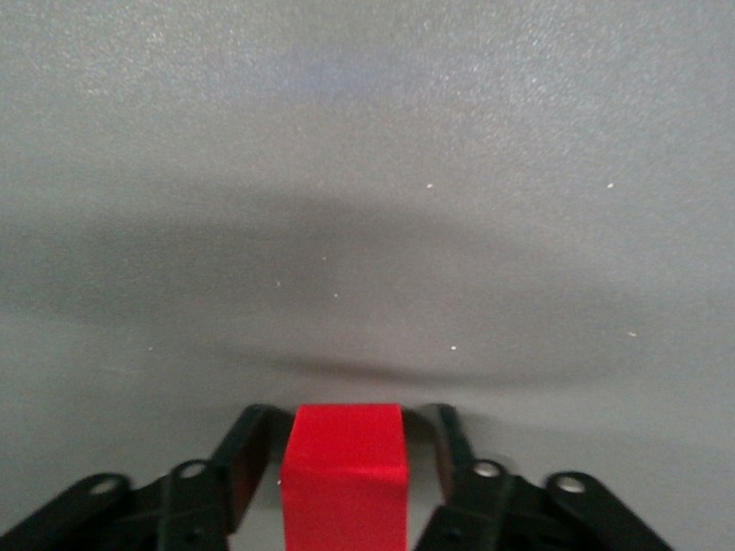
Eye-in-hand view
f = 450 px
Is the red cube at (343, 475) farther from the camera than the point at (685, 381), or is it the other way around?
the point at (685, 381)
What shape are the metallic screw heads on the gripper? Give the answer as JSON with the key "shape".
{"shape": "round"}
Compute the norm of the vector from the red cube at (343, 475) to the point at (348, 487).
about 0.4 cm
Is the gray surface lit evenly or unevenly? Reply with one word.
Unevenly
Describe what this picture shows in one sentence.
A black gripper holds a red block between its two fingers in front of a plain gray surface with a few small white specks.
